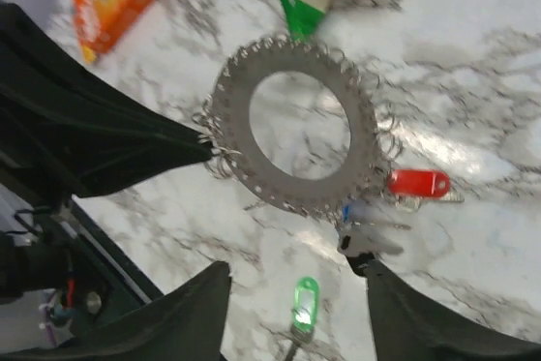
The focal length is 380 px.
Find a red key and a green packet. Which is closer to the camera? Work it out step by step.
Red key: at (407, 182), depth ~ 28.8 cm
Green packet: at (306, 2), depth ~ 32.1 cm
Comparison: 28.8 < 32.1
Closer: red key
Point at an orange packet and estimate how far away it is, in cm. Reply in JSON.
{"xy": [108, 8], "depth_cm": 47.8}
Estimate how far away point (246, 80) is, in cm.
24.5
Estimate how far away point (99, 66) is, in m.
0.52
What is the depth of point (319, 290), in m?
0.35
